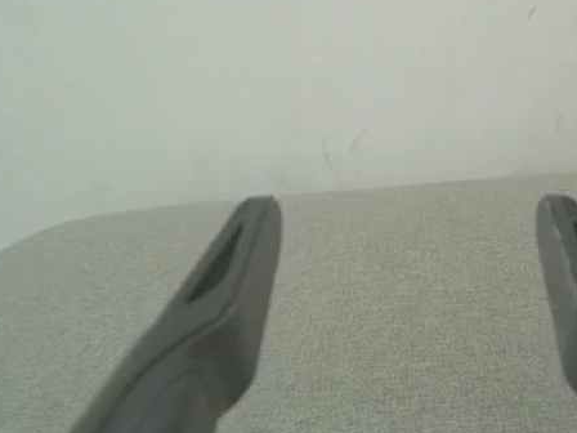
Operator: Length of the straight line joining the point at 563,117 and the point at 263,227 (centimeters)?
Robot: Approximately 64.2 centimeters
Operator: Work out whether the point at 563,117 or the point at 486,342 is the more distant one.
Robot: The point at 563,117
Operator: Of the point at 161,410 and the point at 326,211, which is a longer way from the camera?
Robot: The point at 326,211
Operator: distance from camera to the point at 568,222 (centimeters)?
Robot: Approximately 9.0 centimeters
